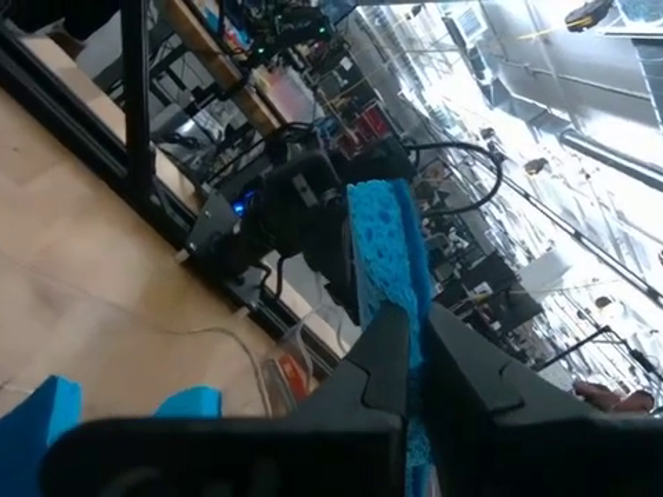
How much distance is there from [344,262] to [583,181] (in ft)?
14.01

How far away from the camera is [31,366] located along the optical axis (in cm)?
31.4

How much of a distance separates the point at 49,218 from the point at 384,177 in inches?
12.48

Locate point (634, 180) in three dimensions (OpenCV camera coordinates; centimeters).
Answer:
(236.9, -53.4, 330.0)

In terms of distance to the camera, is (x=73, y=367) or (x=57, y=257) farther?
(x=57, y=257)

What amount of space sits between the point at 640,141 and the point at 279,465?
3946mm

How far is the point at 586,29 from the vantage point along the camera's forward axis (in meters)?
2.80

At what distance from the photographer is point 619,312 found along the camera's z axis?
12.646 ft

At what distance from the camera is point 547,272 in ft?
13.67

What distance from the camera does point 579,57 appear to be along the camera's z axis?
10.858 ft

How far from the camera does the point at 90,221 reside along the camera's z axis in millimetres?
459

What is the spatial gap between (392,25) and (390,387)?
5129 mm

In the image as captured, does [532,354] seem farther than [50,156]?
Yes

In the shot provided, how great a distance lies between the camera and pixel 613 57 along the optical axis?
295.3 centimetres

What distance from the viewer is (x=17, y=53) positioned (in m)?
0.49

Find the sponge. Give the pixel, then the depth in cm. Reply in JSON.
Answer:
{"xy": [387, 262], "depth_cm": 10.0}

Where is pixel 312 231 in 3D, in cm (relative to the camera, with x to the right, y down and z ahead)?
(-1.5, -1.5, 38.9)

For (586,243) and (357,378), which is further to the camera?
(586,243)
